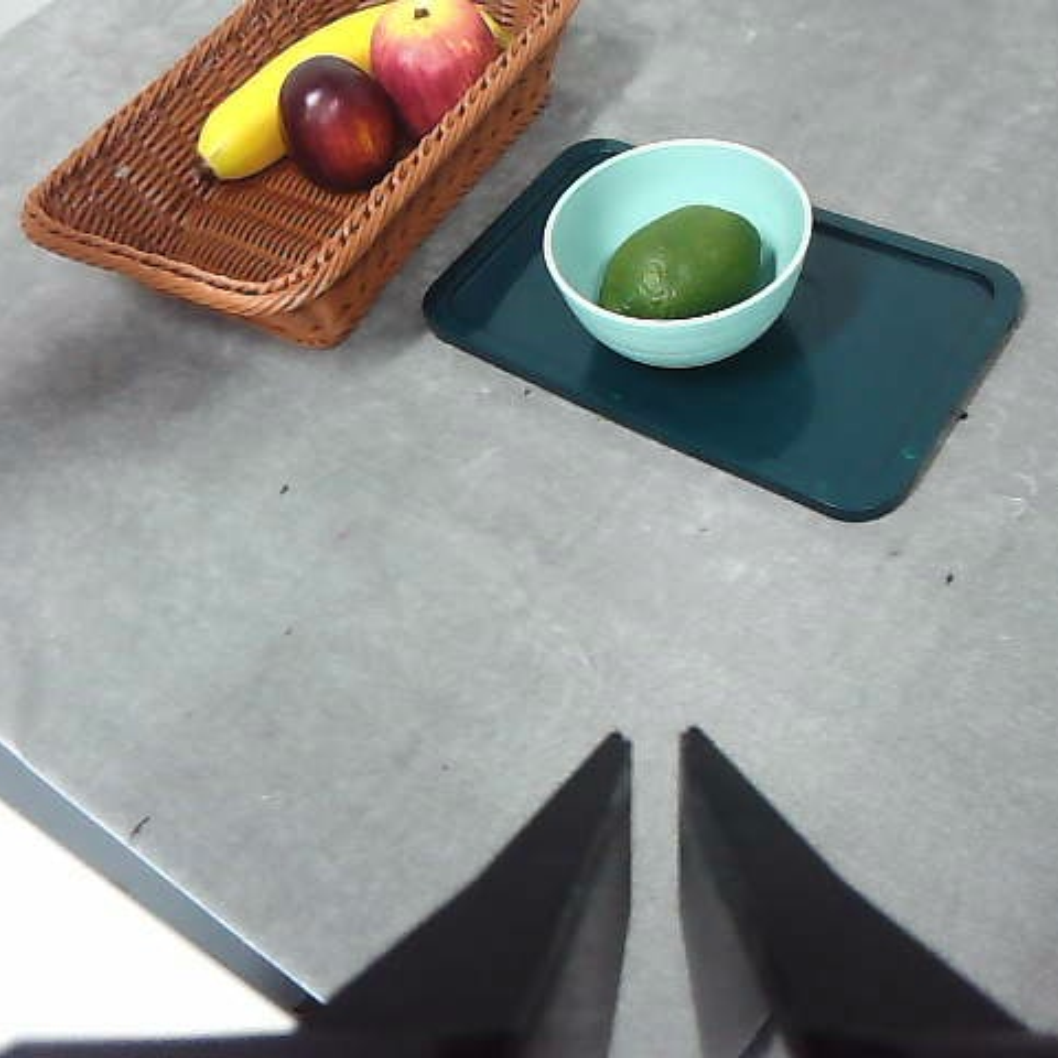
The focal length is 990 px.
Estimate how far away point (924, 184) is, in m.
0.530
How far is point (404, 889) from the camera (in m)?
0.357
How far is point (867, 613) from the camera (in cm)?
39.7
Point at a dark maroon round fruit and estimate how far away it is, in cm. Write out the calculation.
Pixel: (336, 122)
Edge pixels: (296, 164), (375, 84)
Size in the image = sqrt((375 - 296)**2 + (164 - 84)**2) = 112 px
Physical size ~ 6.0 cm
Depth = focal length * physical size / size in the image = 990 * 6.0 / 112 = 53.0 cm
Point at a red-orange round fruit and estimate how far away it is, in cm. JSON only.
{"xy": [430, 54], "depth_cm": 52.5}
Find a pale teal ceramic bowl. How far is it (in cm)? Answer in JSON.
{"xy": [677, 340], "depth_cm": 42.5}
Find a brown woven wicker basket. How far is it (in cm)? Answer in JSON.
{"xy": [261, 221], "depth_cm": 55.4}
